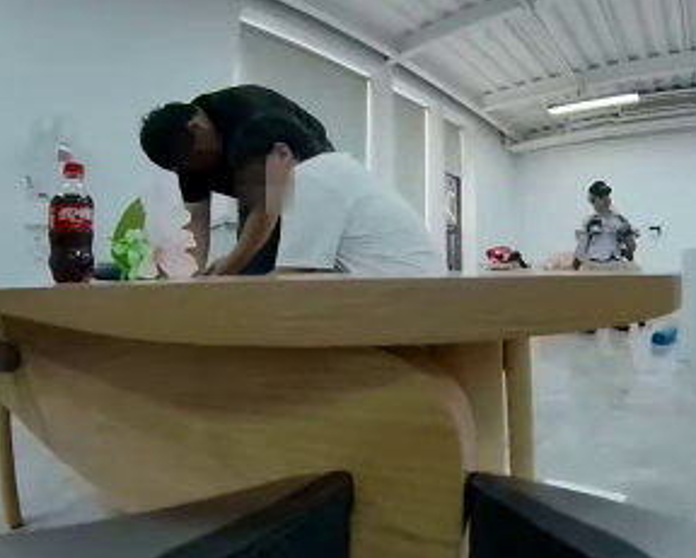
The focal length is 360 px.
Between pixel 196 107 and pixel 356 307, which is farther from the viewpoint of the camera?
pixel 196 107

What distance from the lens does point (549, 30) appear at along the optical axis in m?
2.951

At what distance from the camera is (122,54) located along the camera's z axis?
2.048m

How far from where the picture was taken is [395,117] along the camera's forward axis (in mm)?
4035

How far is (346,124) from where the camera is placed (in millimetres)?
3539

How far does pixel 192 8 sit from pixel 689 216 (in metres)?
5.921

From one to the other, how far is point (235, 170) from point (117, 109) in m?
1.709

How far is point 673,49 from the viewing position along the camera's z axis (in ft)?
8.749

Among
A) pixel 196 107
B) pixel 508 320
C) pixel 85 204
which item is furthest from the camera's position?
pixel 196 107

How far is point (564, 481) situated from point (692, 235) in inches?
201.96

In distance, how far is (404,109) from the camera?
413.7 cm

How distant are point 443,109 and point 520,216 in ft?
7.234

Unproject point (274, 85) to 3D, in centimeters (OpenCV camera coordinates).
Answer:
(-66.7, -165.0, 298.1)

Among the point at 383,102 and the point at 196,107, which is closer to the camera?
the point at 196,107

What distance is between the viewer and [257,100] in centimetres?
128.2

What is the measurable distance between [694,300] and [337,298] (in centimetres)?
202.3

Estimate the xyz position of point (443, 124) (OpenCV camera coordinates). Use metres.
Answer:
(1.220, -2.089, 4.569)

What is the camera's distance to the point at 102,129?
2021 mm

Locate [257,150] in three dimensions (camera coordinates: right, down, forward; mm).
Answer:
(-250, -345, 973)

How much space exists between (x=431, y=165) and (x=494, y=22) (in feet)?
6.205

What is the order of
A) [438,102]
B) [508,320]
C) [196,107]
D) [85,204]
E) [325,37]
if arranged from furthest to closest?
[438,102] > [325,37] > [196,107] > [85,204] > [508,320]

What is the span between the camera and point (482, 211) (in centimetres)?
494.0
